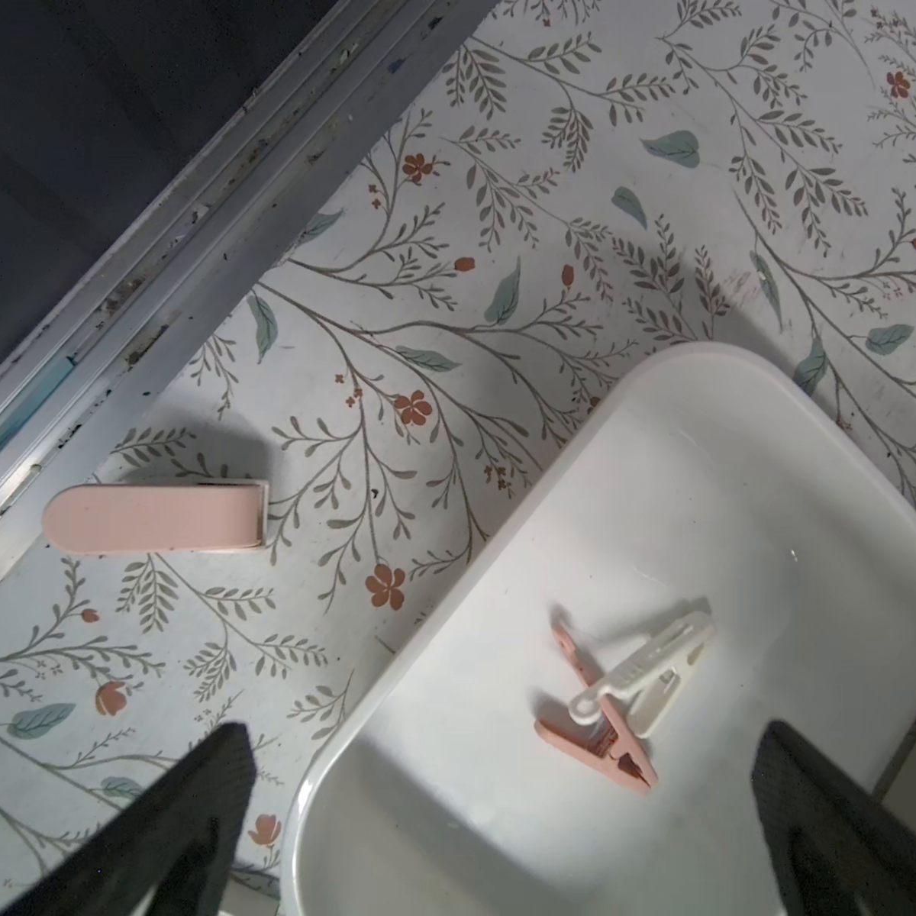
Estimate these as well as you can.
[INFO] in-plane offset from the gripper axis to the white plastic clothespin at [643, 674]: Right 6.1 cm, down 8.8 cm.
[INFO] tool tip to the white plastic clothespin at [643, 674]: 14.3 cm.
